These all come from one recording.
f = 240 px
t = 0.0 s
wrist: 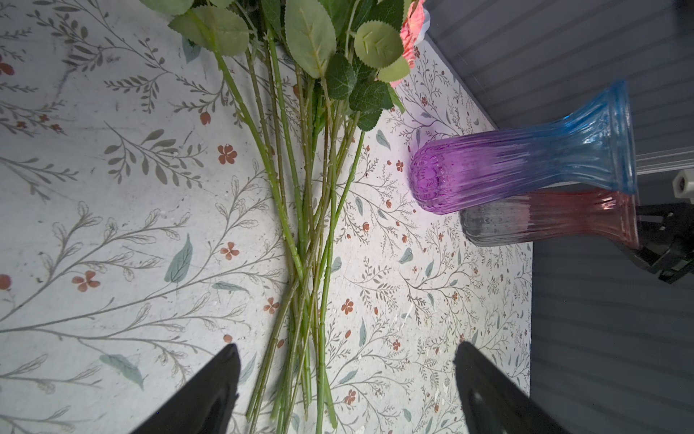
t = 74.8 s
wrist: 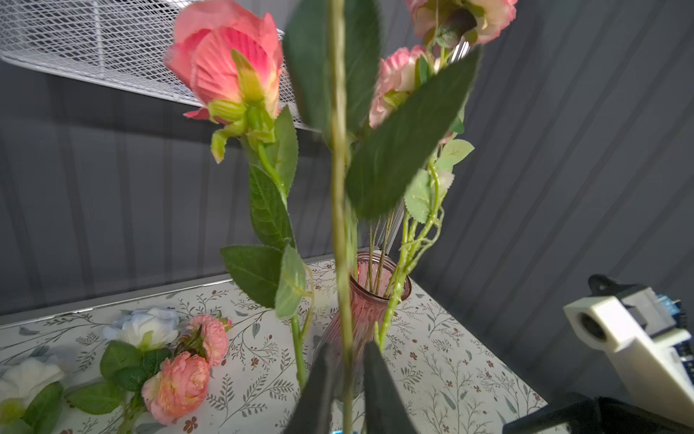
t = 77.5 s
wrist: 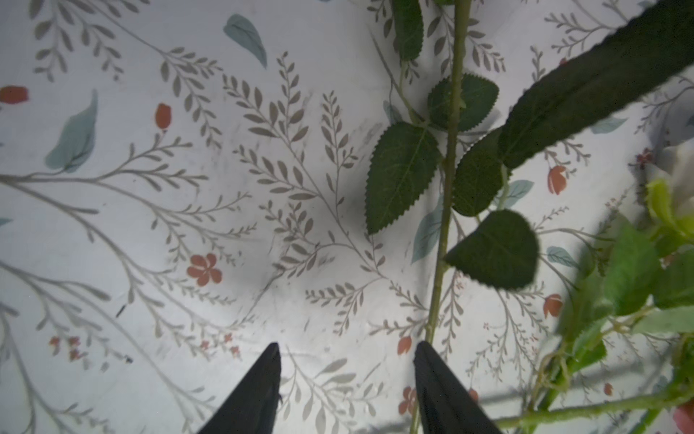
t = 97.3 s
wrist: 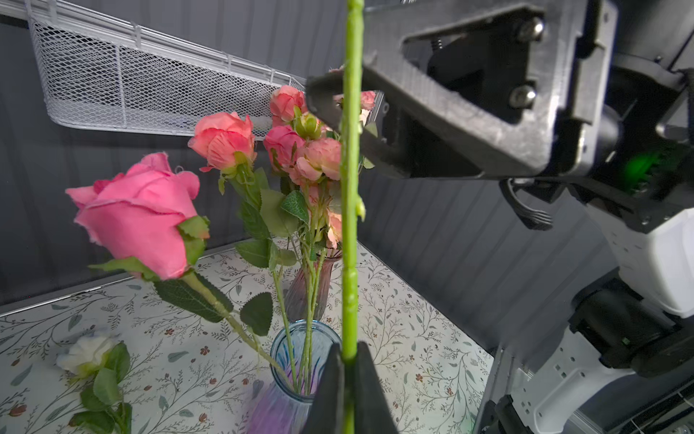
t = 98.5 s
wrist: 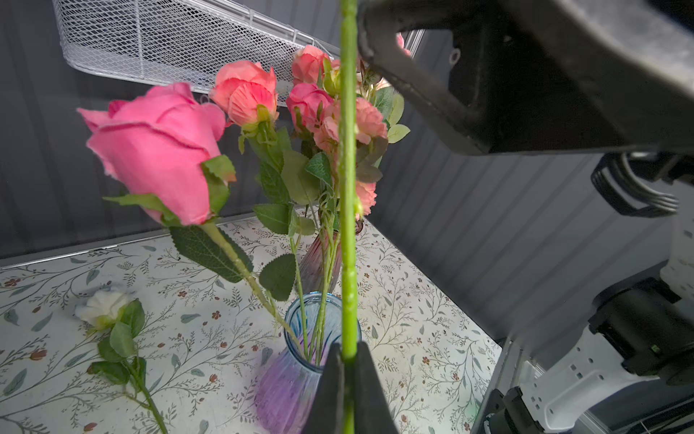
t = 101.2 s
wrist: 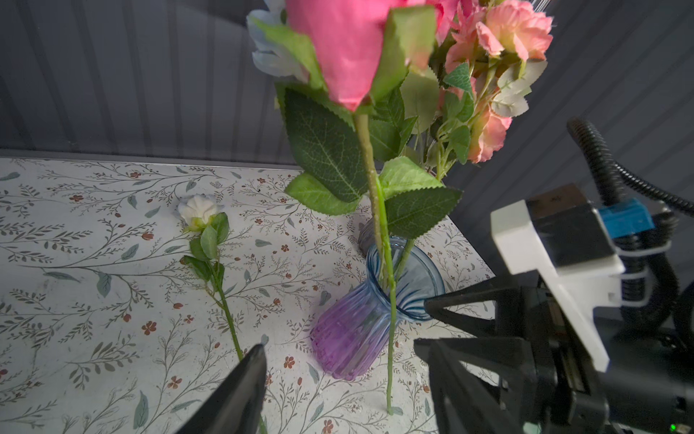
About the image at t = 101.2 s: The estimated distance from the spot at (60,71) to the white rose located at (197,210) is 11.6 inches.
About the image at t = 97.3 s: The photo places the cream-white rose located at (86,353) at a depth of 14.8 inches.
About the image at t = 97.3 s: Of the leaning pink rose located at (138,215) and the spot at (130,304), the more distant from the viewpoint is the spot at (130,304).
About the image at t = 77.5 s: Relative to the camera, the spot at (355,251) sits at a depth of 4.9 inches.
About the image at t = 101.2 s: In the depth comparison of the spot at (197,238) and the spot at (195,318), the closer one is the spot at (195,318).
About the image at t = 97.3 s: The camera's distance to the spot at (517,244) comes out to 26.8 inches.
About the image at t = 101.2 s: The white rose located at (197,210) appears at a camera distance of 16.6 inches.
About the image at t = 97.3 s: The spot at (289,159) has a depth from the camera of 11.5 inches.
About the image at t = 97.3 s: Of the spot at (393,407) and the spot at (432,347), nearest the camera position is the spot at (393,407).
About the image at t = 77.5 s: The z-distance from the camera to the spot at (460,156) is 5.3 inches.
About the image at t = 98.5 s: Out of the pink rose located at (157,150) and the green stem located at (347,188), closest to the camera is the green stem.
